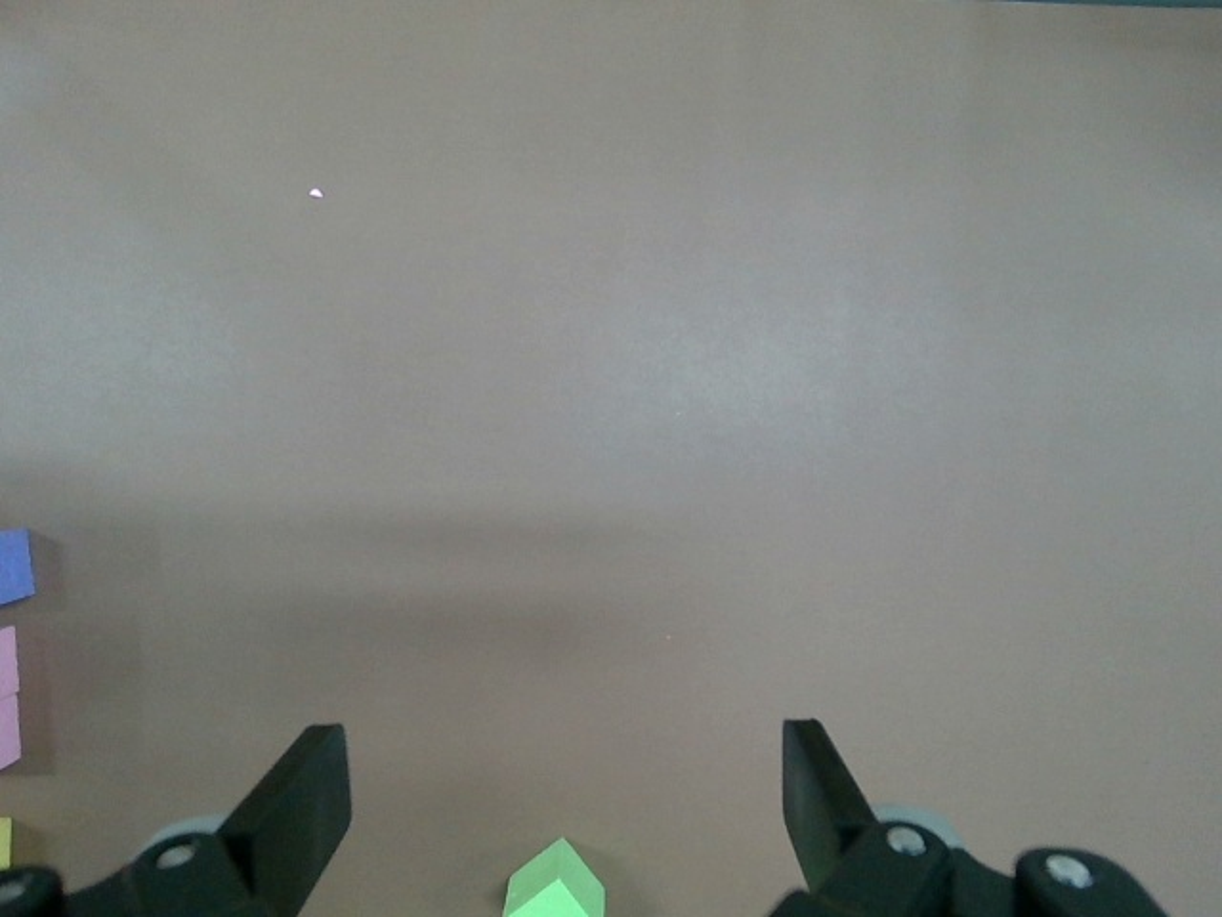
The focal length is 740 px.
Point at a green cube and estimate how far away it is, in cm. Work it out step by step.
Position in the image: (554, 887)
Opposite edges: (512, 877), (596, 877)
Size in the image = 596 - 512 = 84 px
Real size ≈ 7.3 cm
Depth = focal length × real size / size in the image = 740 × 7.3 / 84 = 64.3 cm
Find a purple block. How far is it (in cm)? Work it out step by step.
Position in the image: (14, 543)
Opposite edges: (17, 530), (17, 600)
Size in the image = 600 - 530 = 70 px
Real size ≈ 6.1 cm
Depth = focal length × real size / size in the image = 740 × 6.1 / 70 = 64.5 cm
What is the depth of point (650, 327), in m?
0.622
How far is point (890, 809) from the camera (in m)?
0.638
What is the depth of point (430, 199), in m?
0.620
